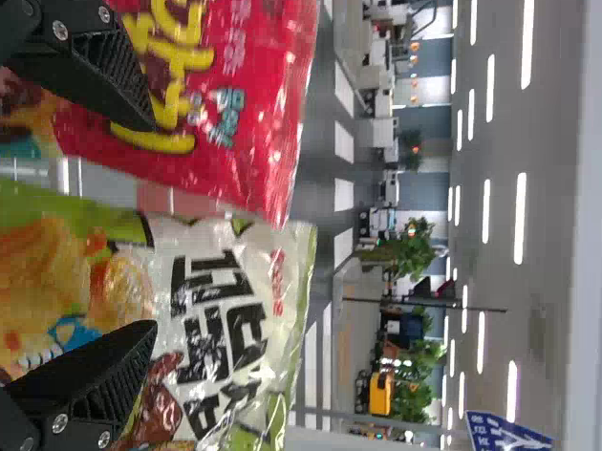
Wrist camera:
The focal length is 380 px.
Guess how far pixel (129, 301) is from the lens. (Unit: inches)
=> The z-distance from the camera to pixel (129, 301) is 7.9 in.
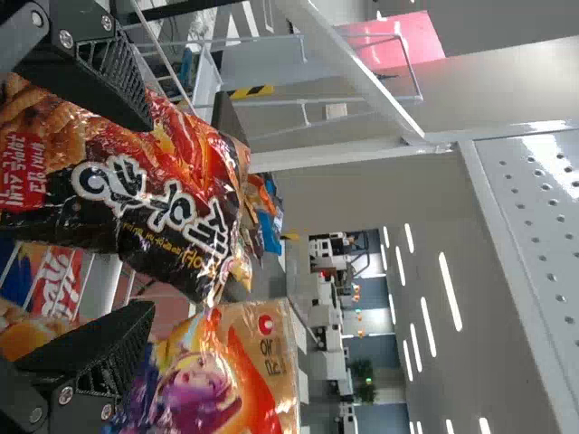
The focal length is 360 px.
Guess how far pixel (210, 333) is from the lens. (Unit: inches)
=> The z-distance from the camera to pixel (210, 333) is 8.9 in.
